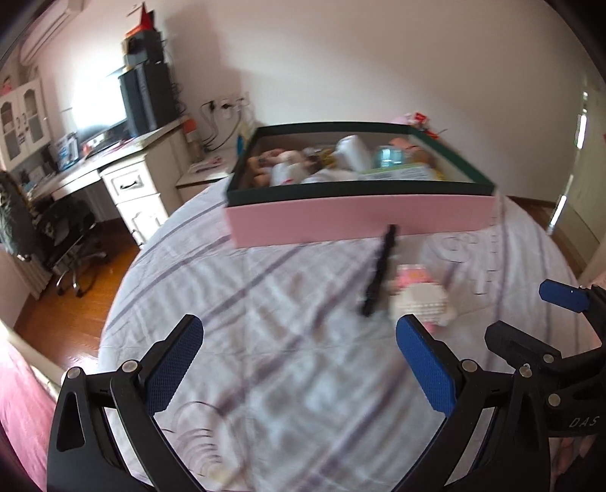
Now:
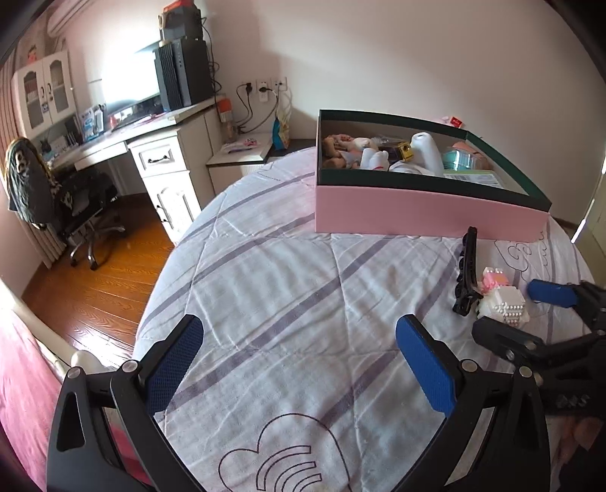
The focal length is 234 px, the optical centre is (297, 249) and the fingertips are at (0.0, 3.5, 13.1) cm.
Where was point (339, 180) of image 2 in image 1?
[247, 199]
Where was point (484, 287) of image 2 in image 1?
[395, 286]
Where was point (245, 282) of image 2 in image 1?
[172, 296]
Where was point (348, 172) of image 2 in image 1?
[255, 191]
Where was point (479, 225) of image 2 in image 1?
[404, 221]
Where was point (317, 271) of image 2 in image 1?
[229, 283]
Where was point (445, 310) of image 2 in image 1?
[350, 312]
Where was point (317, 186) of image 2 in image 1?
[228, 208]
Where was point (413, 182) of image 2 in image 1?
[323, 190]
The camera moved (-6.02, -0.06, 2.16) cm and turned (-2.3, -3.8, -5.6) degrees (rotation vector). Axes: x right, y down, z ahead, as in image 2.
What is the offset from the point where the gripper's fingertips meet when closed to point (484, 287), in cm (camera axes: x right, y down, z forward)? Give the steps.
In image 1: (395, 286)
Lens distortion: too large to triangulate
Depth by eye: about 13.2 cm
Right of the camera: about 14.1 cm
Down from the camera: about 2.9 cm
From the fingertips = (right, down, depth) - fingertips = (14.1, 2.9, 13.2) - (0.0, 3.5, 13.1) = (14.1, -0.6, 0.1) cm
Between the fingers? no
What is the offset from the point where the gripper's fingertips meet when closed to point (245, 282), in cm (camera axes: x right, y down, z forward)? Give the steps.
In image 1: (172, 296)
Lens distortion: too large to triangulate
Depth by eye: about 16.0 cm
Right of the camera = (x - centre x) * depth / focal length = (245 - 297) * 16.0 / 234 = -3.6 cm
Down from the camera = (y - centre y) * depth / focal length = (282 - 249) * 16.0 / 234 = 2.3 cm
From the fingertips = (right, down, depth) - fingertips = (-3.6, 2.3, 16.0) - (0.0, 3.5, 13.1) = (-3.6, -1.2, 2.9) cm
Between the fingers? no
